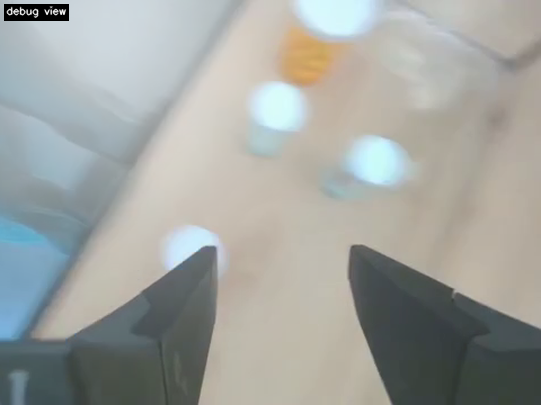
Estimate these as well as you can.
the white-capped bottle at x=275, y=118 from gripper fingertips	9.9cm
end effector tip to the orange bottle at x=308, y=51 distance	15.7cm
